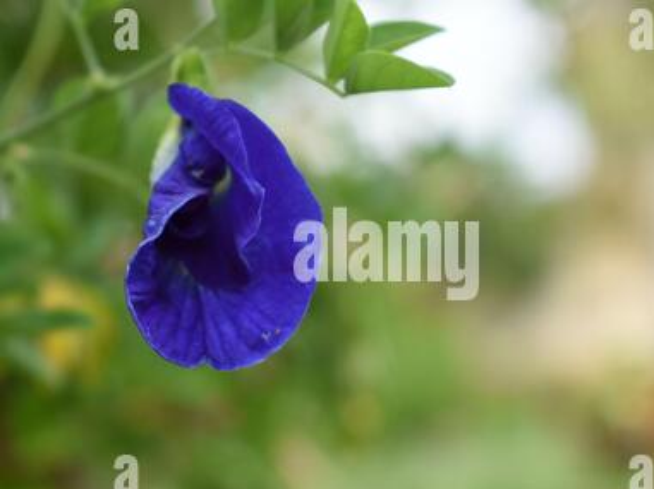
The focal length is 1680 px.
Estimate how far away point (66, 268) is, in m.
0.398
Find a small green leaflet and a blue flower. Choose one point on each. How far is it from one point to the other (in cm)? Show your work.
Small green leaflet: pixel (392, 74), depth: about 27.4 cm
Blue flower: pixel (222, 242), depth: about 27.5 cm
Gap across the image: about 3.9 cm
Depth gap = 27.5 - 27.4 = 0.1 cm
Distance = sqrt(gap across the image^2 + depth gap^2) = sqrt(3.9^2 + 0.1^2) = 3.9 cm
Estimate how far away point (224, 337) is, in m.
0.266
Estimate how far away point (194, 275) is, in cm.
27.2
